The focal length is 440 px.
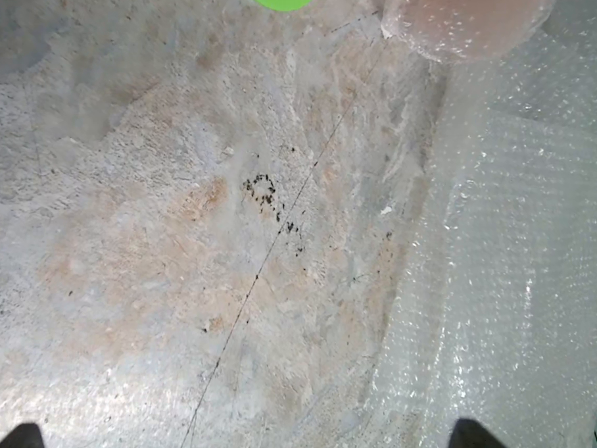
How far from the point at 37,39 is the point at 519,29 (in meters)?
0.240

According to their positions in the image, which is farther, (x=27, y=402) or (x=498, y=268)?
(x=498, y=268)

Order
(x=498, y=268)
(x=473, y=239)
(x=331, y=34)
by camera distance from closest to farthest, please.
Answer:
1. (x=331, y=34)
2. (x=473, y=239)
3. (x=498, y=268)

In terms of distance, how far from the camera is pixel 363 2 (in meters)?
0.261

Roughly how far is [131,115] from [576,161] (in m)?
0.477

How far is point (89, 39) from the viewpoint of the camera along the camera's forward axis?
0.528 ft

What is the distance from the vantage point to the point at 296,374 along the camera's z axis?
0.268 m

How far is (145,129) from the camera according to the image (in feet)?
0.599

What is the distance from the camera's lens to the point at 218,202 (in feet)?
0.701

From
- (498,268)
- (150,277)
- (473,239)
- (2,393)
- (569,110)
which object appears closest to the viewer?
(2,393)

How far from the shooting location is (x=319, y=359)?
279 millimetres

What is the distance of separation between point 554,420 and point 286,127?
50.0 centimetres

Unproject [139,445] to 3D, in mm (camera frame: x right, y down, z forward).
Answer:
(-74, 94, 204)

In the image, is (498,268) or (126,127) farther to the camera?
(498,268)

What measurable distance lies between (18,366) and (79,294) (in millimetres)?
32

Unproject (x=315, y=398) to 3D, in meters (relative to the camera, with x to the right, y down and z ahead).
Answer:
(0.008, 0.098, 0.282)

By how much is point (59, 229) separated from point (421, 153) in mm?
240

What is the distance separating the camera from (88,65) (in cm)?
16.2

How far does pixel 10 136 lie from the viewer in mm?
148

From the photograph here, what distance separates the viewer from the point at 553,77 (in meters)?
0.436

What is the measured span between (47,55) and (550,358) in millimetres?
547

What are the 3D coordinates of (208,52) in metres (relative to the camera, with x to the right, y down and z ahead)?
(-0.043, -0.075, 0.197)

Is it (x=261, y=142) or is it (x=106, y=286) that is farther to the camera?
(x=261, y=142)
